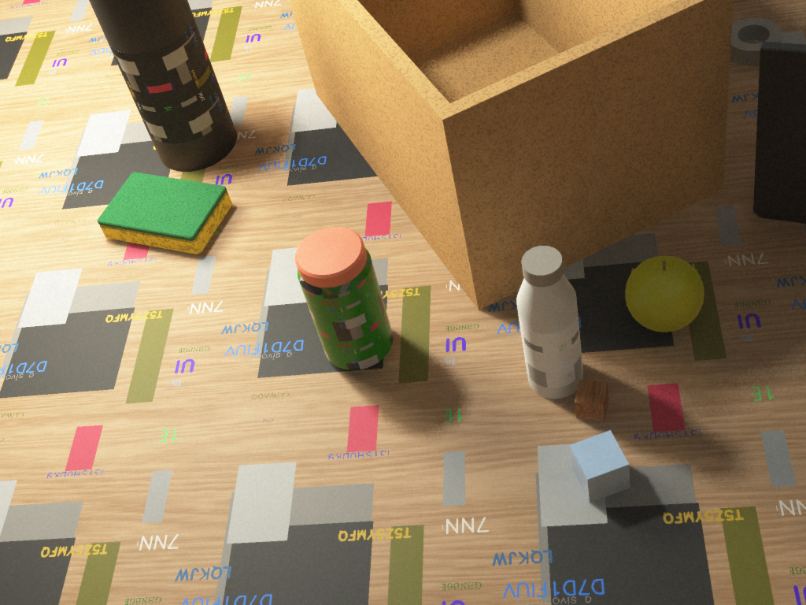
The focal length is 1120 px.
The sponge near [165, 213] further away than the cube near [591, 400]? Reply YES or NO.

YES.

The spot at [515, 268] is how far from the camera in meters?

0.978

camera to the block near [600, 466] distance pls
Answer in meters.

0.829

